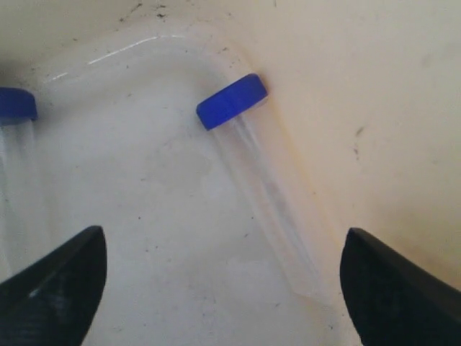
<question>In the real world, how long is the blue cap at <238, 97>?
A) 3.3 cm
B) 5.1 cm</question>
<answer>A</answer>
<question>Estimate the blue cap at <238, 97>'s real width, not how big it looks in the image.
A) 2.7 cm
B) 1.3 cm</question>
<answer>B</answer>
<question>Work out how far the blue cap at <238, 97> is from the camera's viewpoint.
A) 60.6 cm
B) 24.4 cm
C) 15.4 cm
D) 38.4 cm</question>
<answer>C</answer>
